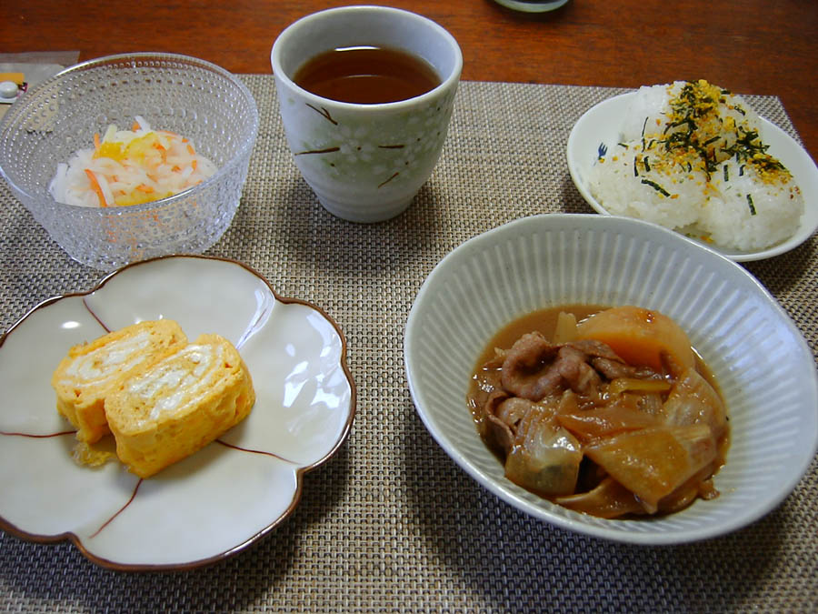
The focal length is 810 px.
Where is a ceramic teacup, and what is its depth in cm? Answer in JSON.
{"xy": [364, 134], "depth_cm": 33.0}
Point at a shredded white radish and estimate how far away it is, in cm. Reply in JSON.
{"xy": [130, 168], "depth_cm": 36.6}
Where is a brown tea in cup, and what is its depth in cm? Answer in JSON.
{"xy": [367, 75], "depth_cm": 36.6}
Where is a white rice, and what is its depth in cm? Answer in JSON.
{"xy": [694, 179], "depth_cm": 37.8}
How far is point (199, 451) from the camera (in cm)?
29.3
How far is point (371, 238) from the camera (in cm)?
38.3
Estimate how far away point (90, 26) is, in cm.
49.3
